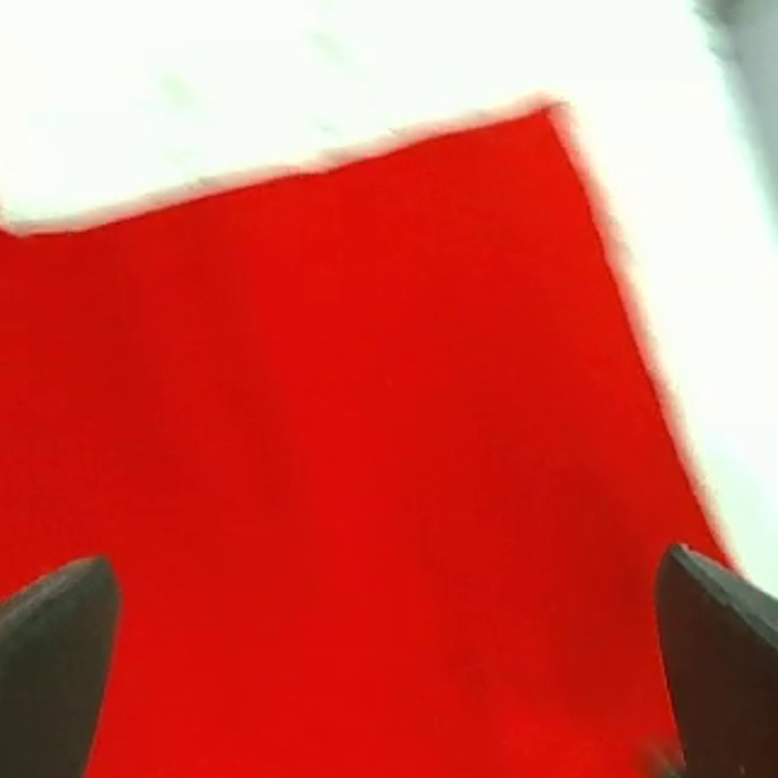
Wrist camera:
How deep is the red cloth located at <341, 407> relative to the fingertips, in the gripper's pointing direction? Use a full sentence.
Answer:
Measured along the approach axis, the fingertips are short of the red cloth located at <341, 407> by 24.5 centimeters.
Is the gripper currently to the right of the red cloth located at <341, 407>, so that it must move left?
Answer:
Yes
